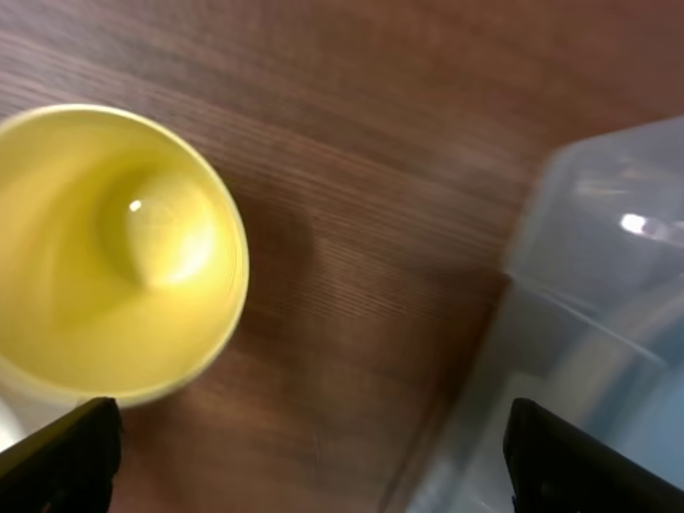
Ignoring sideways offset, the yellow plastic cup is ahead of the fingertips along the gripper's pointing direction by 93 millimeters.
To bring the tool in line with the yellow plastic cup, nudge it left.
